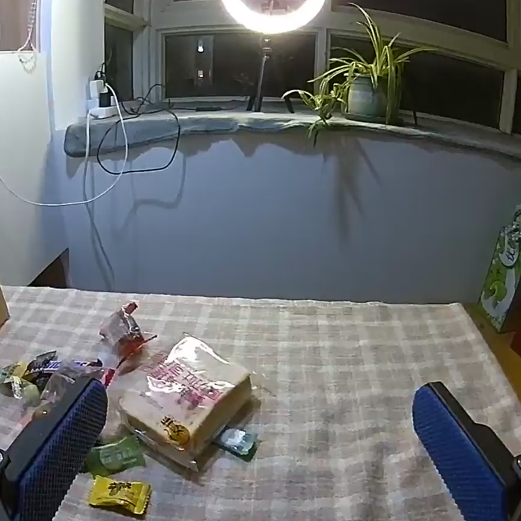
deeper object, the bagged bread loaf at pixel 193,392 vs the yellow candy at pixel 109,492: the bagged bread loaf
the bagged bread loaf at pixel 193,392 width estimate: 8.0cm
